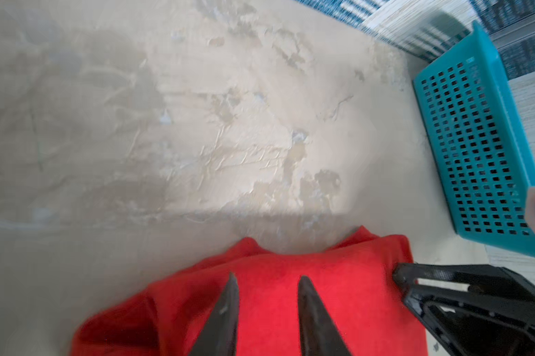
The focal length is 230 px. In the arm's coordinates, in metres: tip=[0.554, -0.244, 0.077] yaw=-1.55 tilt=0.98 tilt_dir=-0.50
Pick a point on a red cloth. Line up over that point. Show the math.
Red cloth: pixel (113, 344)
Where the gripper would land: (212, 275)
Gap right in the picture ~ -0.044 m
Gap up in the picture ~ -0.021 m
Picture right, in the arm's axes = (cos(yaw), sin(yaw)) = (cos(-1.55), sin(-1.55)) = (0.021, -1.000)
Picture up, in the arm's axes = (-sin(yaw), cos(yaw)) = (1.000, 0.021)
Move = gap right * picture right + gap up * picture up = -0.044 * (0.021, -1.000) + (-0.021) * (1.000, 0.021) = (-0.022, 0.044) m
Target = tip + move = (0.554, -0.244) + (-0.022, 0.044) = (0.532, -0.200) m
Distance to move = sqrt((-0.022)**2 + 0.044**2) = 0.049 m
Lined up already (within 0.02 m)? 0.049 >= 0.02, so no
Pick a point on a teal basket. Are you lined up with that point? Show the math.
Teal basket: pixel (482, 155)
Where the gripper would land: (212, 275)
Gap right in the picture ~ 0.395 m
Gap up in the picture ~ 0.130 m
Picture right, in the arm's axes = (cos(yaw), sin(yaw)) = (cos(-1.55), sin(-1.55)) = (0.021, -1.000)
Picture up, in the arm's axes = (-sin(yaw), cos(yaw)) = (1.000, 0.021)
Move = gap right * picture right + gap up * picture up = 0.395 * (0.021, -1.000) + 0.130 * (1.000, 0.021) = (0.138, -0.392) m
Target = tip + move = (0.554, -0.244) + (0.138, -0.392) = (0.692, -0.636) m
Distance to move = sqrt(0.138**2 + (-0.392)**2) = 0.416 m
Lined up (within 0.02 m)? 0.416 >= 0.02, so no
